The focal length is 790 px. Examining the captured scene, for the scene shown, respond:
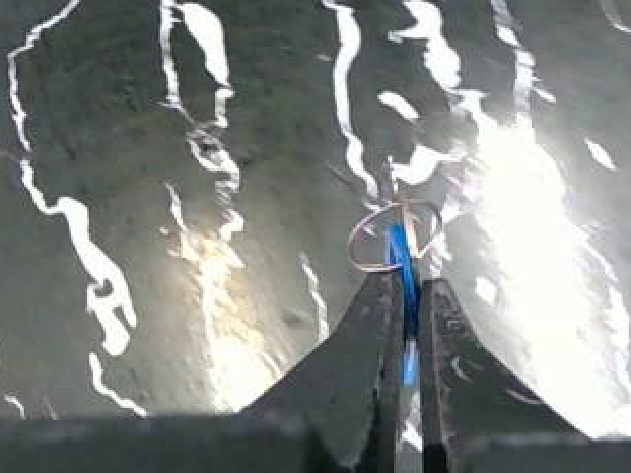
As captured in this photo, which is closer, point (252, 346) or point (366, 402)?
point (366, 402)

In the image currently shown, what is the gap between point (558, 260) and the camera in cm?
26.0

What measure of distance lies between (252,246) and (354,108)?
0.055 metres

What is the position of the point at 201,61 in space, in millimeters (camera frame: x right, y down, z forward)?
(-35, -55, 254)

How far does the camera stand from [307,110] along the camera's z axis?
0.255 m

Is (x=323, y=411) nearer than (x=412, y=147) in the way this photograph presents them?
Yes

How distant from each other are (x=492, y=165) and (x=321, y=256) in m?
0.063

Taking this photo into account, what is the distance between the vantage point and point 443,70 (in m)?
0.251

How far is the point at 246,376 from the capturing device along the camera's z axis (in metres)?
0.270

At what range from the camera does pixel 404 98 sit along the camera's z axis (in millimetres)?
253

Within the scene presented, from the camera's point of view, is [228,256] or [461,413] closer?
[461,413]

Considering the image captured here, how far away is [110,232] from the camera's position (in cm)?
26.4

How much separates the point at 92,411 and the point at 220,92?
0.112 metres

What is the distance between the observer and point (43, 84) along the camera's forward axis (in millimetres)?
257

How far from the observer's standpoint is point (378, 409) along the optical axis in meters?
0.082

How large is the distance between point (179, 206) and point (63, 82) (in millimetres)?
52

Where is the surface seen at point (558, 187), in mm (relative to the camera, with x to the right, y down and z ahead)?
(81, -16, 255)

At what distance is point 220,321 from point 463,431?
19.9cm

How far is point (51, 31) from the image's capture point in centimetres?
25.4

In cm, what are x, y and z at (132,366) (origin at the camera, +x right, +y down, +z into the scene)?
(-5.8, 4.2, 27.1)

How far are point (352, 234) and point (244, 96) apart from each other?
0.056m
